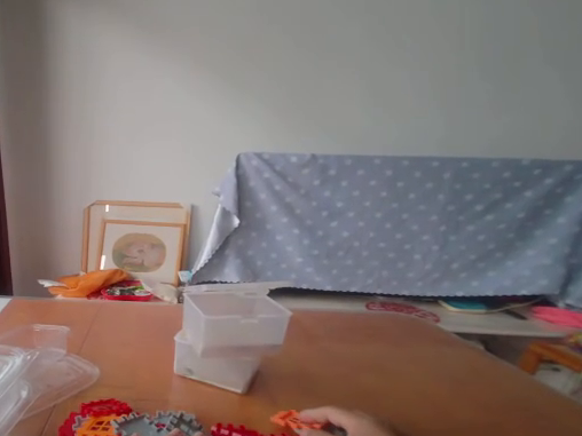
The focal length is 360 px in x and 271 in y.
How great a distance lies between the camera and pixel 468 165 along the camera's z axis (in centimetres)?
174.8

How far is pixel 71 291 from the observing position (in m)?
1.274

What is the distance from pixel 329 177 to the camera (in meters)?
1.558

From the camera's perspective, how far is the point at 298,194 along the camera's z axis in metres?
1.531

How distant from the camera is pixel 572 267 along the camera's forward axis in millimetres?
2053

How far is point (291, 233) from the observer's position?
156.4 cm

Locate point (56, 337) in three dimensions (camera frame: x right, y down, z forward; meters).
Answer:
(-0.369, 0.261, 0.498)

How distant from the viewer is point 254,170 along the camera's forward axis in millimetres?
1444

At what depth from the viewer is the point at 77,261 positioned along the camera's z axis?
176.1 cm

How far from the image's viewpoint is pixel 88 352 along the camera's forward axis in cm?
51.8

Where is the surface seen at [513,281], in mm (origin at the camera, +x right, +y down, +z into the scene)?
(835, 364, 1924)

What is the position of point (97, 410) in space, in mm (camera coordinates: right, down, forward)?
(-215, 309, 364)
